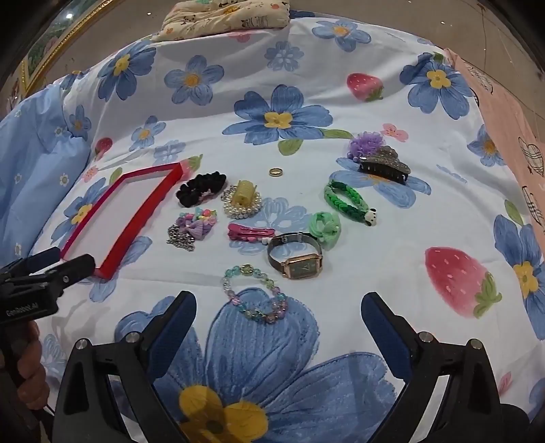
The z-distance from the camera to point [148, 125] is 521 millimeters.
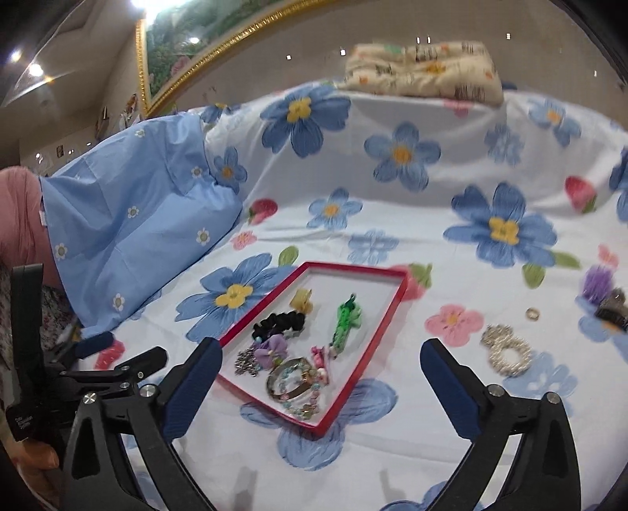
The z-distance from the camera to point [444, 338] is 275 millimeters.
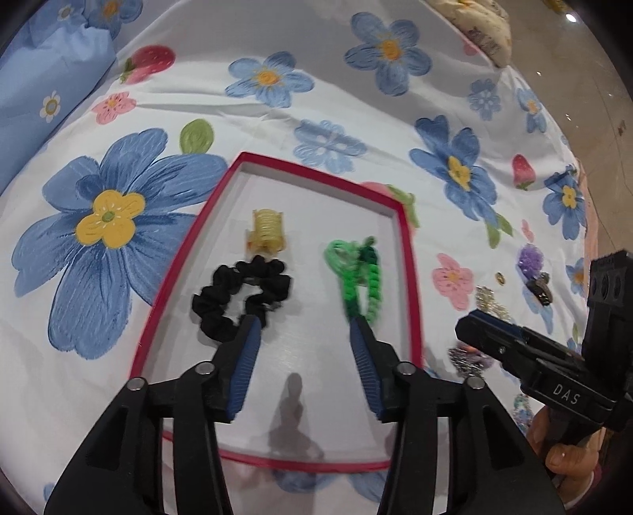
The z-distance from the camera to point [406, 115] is 387 millimeters.
